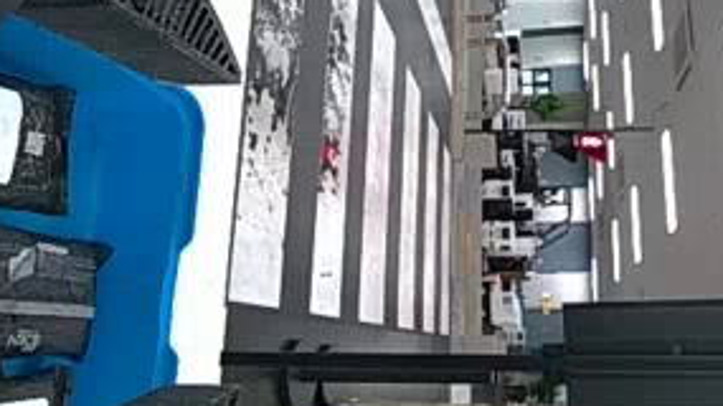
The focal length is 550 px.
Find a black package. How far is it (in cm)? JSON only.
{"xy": [21, 110], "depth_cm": 33.3}
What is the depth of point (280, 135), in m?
2.410
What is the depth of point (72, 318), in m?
0.367
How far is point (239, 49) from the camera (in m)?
0.664
